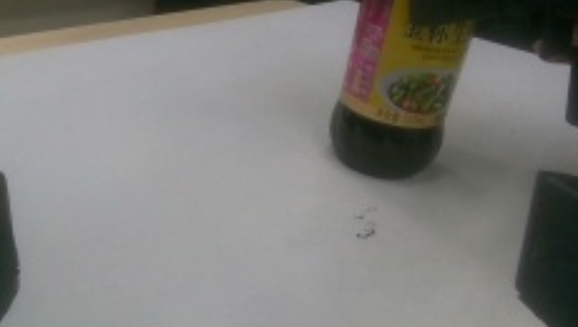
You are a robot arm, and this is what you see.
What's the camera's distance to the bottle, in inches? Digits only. 11.2
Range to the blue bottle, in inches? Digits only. blue bottle not visible
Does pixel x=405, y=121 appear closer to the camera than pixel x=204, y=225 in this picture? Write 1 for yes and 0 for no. 0
